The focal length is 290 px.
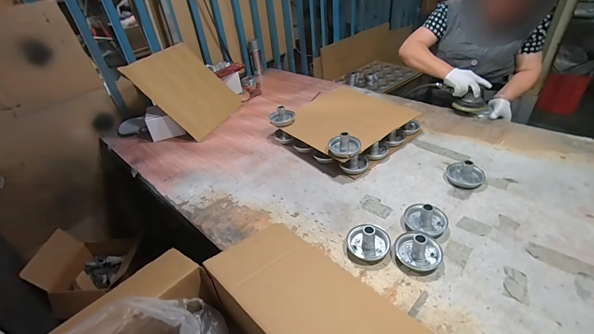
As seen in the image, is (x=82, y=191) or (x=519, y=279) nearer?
(x=519, y=279)

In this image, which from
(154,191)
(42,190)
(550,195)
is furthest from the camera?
(42,190)

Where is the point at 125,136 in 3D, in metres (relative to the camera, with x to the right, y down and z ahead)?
(-0.751, -0.135, 1.272)

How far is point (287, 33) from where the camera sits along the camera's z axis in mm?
2035

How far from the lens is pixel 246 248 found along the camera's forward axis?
2.204 ft

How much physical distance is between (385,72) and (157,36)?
1850mm

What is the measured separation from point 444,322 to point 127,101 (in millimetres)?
1488

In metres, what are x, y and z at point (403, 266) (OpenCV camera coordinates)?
(0.221, 0.209, 0.608)

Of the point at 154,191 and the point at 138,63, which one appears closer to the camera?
the point at 154,191

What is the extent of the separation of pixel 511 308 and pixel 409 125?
67.9 centimetres

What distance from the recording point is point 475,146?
0.953 m

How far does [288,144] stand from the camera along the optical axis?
1086mm

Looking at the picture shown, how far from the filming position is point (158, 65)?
1.242 metres

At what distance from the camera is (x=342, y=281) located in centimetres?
59.8

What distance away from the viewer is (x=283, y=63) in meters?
2.073

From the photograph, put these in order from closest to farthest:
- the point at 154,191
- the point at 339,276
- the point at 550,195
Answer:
the point at 339,276
the point at 550,195
the point at 154,191

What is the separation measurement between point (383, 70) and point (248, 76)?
1358mm

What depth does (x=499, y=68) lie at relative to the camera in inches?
47.27

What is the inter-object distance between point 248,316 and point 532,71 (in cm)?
143.1

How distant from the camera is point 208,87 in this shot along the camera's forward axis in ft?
4.528

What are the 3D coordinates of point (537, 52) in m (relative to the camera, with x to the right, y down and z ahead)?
(0.977, -0.466, 1.183)

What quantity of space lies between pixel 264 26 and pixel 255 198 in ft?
4.605

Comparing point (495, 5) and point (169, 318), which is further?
point (495, 5)
